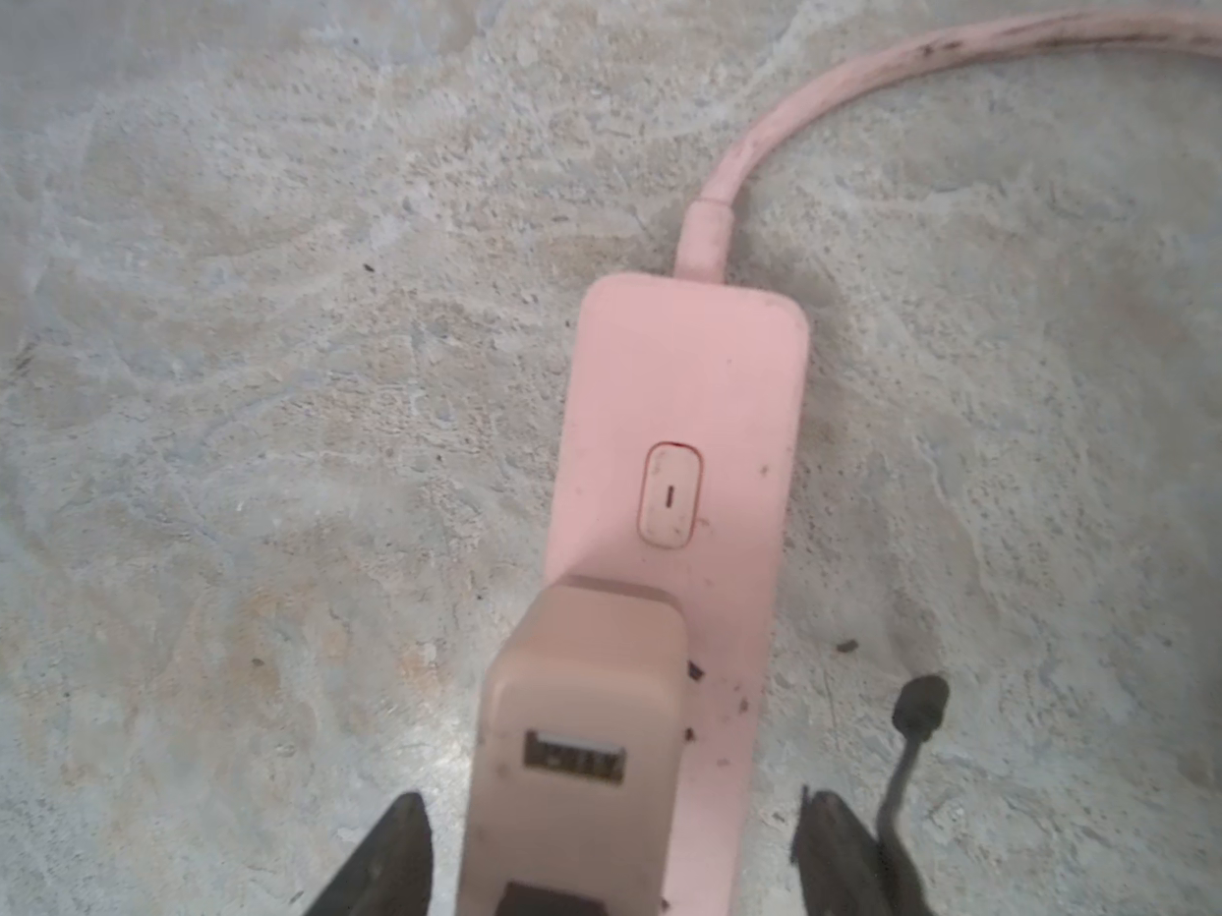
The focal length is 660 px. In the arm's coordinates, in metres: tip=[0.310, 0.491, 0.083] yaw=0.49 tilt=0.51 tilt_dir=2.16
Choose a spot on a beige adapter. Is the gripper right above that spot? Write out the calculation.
Beige adapter: at (586, 681)
Going straight down, the gripper lands at: (617, 822)
Offset right in the image ≈ -0.003 m
Offset up in the image ≈ 0.023 m
Image right, in the arm's axes = (cos(yaw), sin(yaw)) = (cos(0.49), sin(0.49)) = (0.882, 0.471)
Image up, in the arm's axes = (-sin(yaw), cos(yaw)) = (-0.471, 0.882)
Move = offset right · image right + offset up · image up = -0.003 · (0.882, 0.471) + 0.023 · (-0.471, 0.882) = (-0.013, 0.019) m
Target = tip + move = (0.310, 0.491) + (-0.013, 0.019) = (0.297, 0.510) m
Length of the move = √((-0.013)² + 0.019²) = 0.023 m
Lined up (within 0.02 m)? 0.023 ≥ 0.02, so no
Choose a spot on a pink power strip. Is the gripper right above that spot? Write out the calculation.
Pink power strip: at (690, 353)
Going straight down, the gripper lands at: (617, 822)
Offset right in the image ≈ 0.012 m
Offset up in the image ≈ 0.067 m
Image right, in the arm's axes = (cos(yaw), sin(yaw)) = (cos(0.49), sin(0.49)) = (0.882, 0.471)
Image up, in the arm's axes = (-sin(yaw), cos(yaw)) = (-0.471, 0.882)
Move = offset right · image right + offset up · image up = 0.012 · (0.882, 0.471) + 0.067 · (-0.471, 0.882) = (-0.021, 0.065) m
Target = tip + move = (0.310, 0.491) + (-0.021, 0.065) = (0.289, 0.556) m
Length of the move = √((-0.021)² + 0.065²) = 0.068 m
Lined up (within 0.02 m)? 0.068 ≥ 0.02, so no
